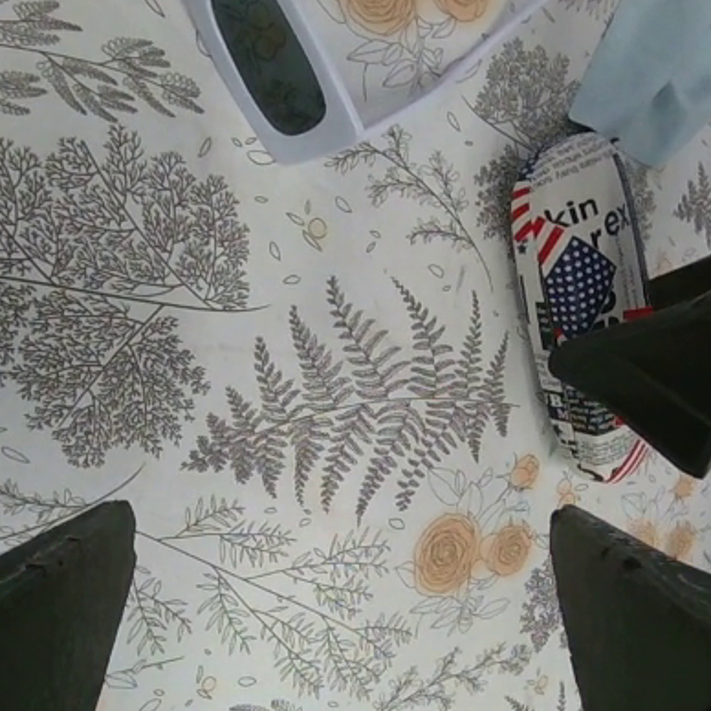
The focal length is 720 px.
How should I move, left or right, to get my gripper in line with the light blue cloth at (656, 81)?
right
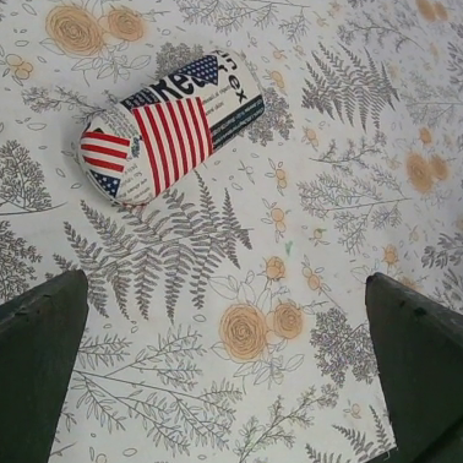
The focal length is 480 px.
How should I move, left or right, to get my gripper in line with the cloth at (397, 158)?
right
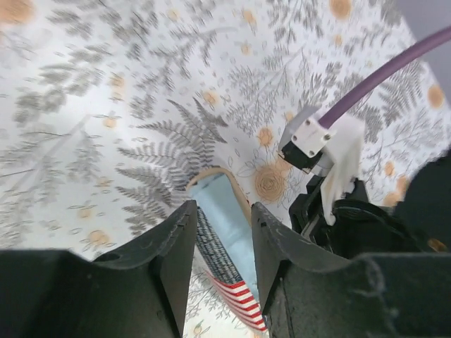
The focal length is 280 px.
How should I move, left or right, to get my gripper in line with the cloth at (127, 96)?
left
